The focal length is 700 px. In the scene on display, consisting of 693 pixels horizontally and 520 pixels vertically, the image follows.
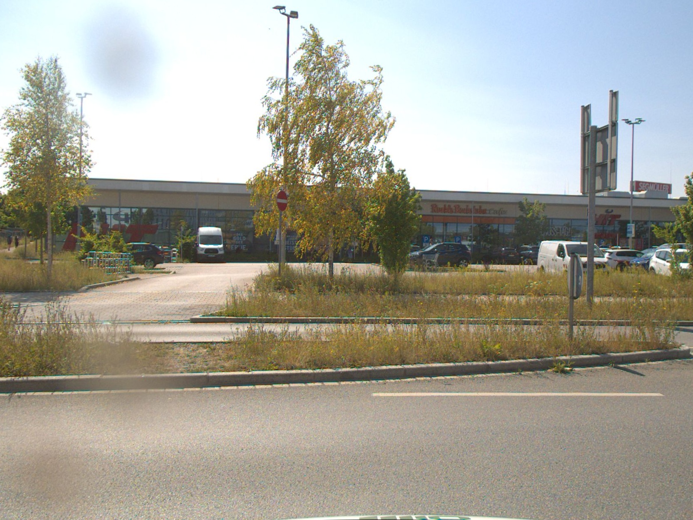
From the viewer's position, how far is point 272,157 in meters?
22.3

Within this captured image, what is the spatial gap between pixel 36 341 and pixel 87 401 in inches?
66.0

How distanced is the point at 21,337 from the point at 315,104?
48.6 ft

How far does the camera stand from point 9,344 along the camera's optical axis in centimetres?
746

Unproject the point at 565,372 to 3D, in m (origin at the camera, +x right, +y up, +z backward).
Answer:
(2.58, -1.26, -8.13)

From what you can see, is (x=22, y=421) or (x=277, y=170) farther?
(x=277, y=170)

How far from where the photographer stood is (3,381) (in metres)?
6.99

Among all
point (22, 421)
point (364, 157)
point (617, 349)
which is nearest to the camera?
point (22, 421)

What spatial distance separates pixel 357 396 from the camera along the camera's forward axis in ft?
22.7

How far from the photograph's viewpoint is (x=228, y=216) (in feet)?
218

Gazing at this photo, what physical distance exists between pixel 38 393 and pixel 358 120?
17.2 meters

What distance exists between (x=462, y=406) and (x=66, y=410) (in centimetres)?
358

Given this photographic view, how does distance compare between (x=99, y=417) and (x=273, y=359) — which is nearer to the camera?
(x=99, y=417)

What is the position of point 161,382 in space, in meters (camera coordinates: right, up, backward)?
(-1.87, -1.18, -7.17)

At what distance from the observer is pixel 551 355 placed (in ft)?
28.6

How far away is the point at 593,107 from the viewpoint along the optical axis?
1647 centimetres

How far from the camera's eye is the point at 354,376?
7.61 m

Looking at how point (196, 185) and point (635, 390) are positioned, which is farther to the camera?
point (196, 185)

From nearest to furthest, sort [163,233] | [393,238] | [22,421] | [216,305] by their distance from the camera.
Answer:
[22,421] → [216,305] → [393,238] → [163,233]

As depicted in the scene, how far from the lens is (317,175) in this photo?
2259 cm

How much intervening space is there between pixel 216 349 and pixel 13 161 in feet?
51.9

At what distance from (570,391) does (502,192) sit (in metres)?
61.3

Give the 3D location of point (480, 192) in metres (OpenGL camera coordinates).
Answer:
(12.76, 6.13, -66.36)
